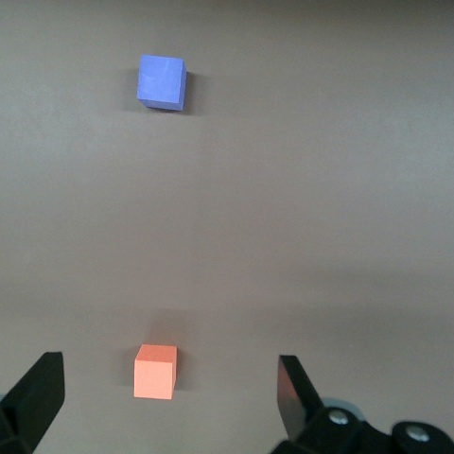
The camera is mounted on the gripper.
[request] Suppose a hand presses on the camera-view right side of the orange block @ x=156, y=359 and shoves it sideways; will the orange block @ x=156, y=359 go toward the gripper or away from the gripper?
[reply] away from the gripper
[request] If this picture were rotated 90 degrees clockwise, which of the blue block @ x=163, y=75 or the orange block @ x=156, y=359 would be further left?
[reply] the orange block
